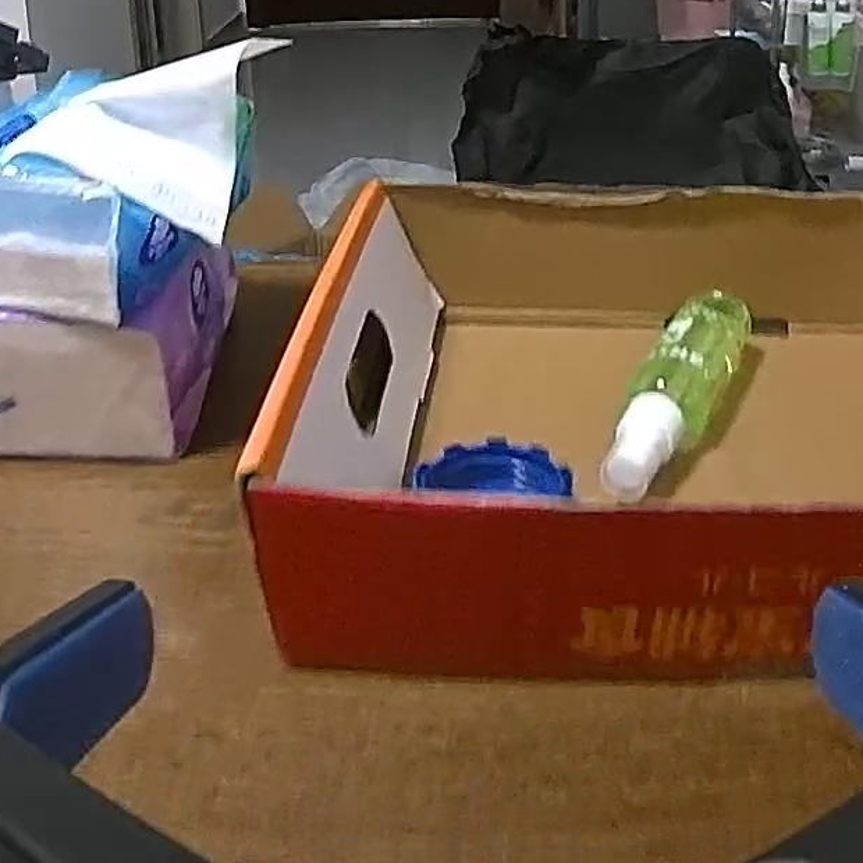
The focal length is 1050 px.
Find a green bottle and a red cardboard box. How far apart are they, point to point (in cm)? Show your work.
Green bottle: pixel (688, 368), depth ≈ 39.7 cm
Red cardboard box: pixel (457, 312), depth ≈ 49.0 cm
Offset across the image ≈ 9.4 cm
Depth offset = 49.0 - 39.7 = 9.3 cm
Distance = √(offset across the image² + depth offset²) = √(9.4² + 9.3²) = 13.2 cm
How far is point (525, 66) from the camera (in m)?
1.471
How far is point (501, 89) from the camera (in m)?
1.458
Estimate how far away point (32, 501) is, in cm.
37.0
